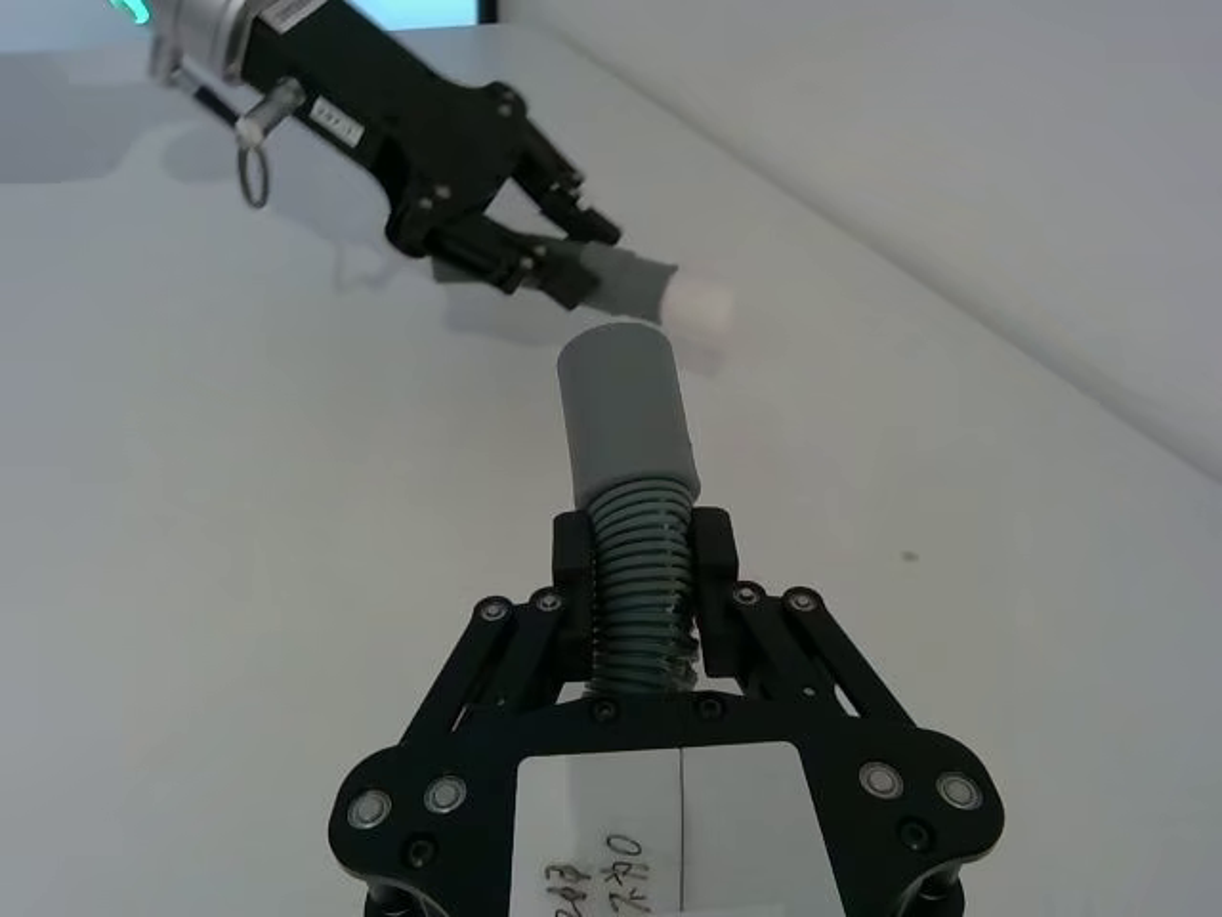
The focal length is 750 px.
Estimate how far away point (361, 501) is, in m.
0.311
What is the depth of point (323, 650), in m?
0.267
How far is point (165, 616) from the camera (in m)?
0.274
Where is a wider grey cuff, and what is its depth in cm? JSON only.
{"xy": [623, 409], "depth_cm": 17.2}
